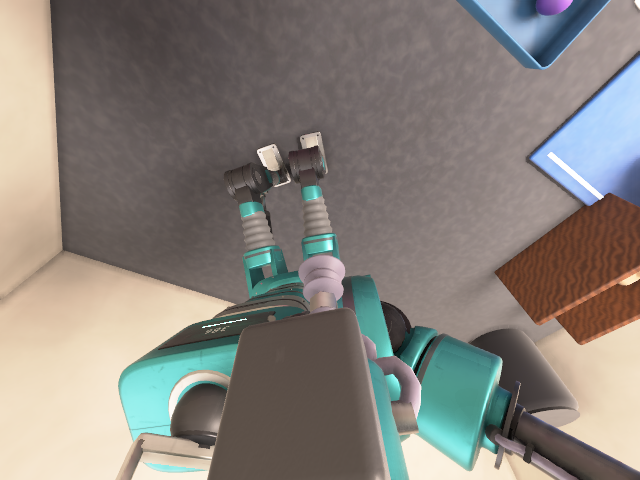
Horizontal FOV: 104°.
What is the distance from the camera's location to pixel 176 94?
3.323ft

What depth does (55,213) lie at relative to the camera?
1296 millimetres

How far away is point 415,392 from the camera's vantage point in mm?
80

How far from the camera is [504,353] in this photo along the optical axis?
6.290ft

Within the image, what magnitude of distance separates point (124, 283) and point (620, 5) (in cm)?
255.9

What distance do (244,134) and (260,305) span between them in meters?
0.925

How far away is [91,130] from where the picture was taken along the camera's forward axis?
108.8cm

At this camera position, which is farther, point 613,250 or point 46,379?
point 613,250

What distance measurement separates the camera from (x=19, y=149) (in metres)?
0.961

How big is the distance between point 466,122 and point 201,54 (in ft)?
3.628

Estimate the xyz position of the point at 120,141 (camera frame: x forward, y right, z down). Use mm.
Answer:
(1118, -885, -437)

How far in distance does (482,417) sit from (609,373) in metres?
2.591

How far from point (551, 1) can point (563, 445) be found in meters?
0.436

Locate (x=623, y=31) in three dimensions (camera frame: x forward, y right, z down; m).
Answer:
(0.920, 1.108, -0.761)

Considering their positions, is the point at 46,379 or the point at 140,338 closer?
the point at 46,379

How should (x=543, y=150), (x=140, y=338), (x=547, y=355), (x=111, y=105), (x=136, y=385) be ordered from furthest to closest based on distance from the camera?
(x=547, y=355), (x=140, y=338), (x=543, y=150), (x=111, y=105), (x=136, y=385)

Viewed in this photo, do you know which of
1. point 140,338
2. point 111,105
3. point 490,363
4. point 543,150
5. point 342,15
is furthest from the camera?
point 140,338

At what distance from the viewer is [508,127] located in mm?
1115

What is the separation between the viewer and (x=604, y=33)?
3.027ft

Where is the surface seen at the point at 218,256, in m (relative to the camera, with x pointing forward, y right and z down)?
(1.536, -0.619, 0.101)

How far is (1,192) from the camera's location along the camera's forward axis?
96.5 centimetres

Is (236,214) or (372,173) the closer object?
(372,173)

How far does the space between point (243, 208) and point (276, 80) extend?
58.8cm
